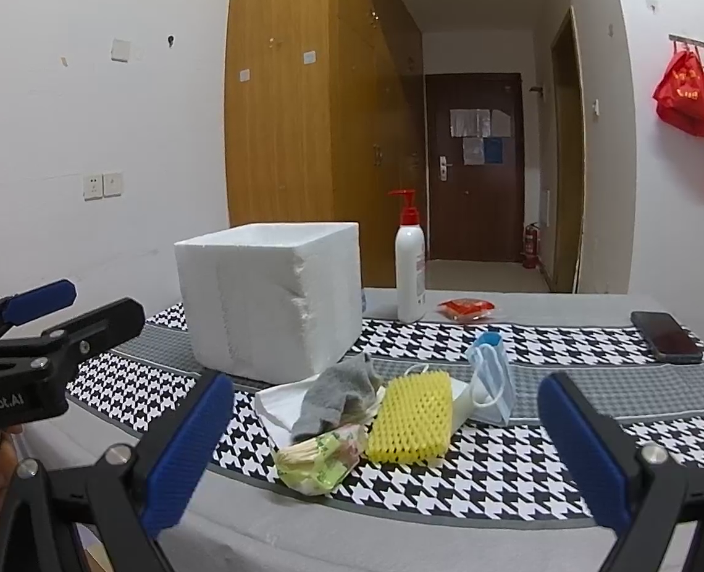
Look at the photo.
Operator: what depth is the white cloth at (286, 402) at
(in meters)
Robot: 0.372m
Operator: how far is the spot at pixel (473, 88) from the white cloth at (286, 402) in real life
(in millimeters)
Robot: 3997mm
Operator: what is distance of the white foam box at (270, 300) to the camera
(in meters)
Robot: 0.385m
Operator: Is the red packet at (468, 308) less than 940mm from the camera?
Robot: Yes
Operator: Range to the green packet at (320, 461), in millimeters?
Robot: 256mm
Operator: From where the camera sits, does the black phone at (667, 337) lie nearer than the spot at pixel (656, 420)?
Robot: No
